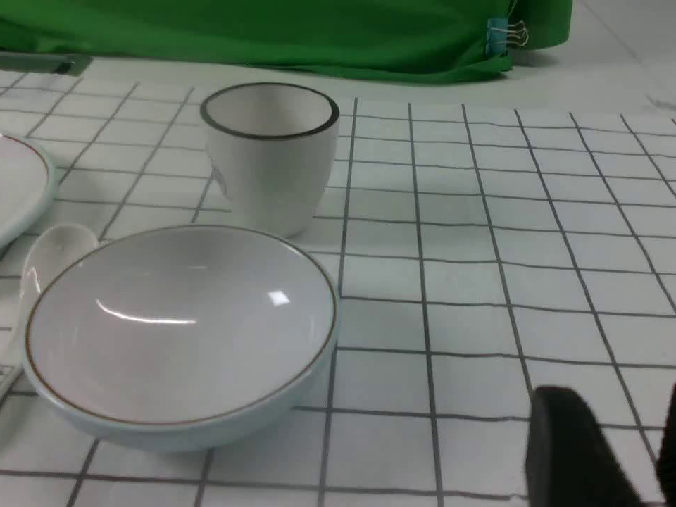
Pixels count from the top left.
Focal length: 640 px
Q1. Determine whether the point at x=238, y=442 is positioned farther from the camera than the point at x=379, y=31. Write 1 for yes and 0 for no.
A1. 0

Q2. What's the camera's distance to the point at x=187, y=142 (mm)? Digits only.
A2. 500

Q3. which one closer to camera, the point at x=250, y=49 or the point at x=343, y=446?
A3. point at x=343, y=446

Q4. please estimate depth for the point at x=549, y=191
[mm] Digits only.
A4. 460

